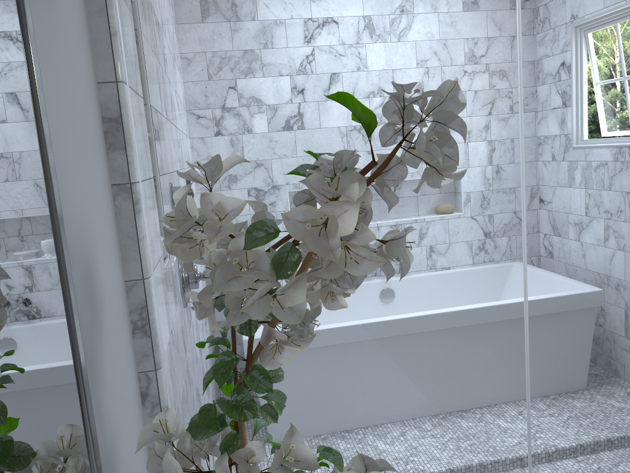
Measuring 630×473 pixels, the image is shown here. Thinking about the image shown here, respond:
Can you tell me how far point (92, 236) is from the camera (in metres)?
0.73

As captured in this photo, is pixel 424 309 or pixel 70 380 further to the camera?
pixel 424 309

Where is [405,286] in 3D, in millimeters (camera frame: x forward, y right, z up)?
(4832, 798, -444)

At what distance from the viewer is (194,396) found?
12.1ft

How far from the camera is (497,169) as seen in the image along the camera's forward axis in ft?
16.6

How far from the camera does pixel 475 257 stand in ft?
15.9

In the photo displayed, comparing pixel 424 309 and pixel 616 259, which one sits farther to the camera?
pixel 424 309

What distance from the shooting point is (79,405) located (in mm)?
494

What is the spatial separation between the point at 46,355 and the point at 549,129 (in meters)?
5.25

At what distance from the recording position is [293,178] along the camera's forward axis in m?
5.44

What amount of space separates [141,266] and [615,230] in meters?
4.12

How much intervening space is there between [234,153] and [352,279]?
17.0 ft

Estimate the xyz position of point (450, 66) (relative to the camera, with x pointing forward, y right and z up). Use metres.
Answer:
(5.41, 1.34, 1.68)

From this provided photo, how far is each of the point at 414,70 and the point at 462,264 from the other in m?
2.03

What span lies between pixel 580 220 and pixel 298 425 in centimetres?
279

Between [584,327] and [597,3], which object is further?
[597,3]

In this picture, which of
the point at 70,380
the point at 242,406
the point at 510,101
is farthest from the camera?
the point at 510,101

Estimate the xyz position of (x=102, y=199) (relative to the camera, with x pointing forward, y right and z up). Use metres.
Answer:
(0.81, -0.32, 0.06)

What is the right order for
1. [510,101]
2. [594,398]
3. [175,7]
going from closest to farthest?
[594,398], [510,101], [175,7]

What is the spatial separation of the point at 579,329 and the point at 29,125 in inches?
159

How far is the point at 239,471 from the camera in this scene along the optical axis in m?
0.61

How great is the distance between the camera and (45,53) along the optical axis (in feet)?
1.98

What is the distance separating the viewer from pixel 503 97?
525cm
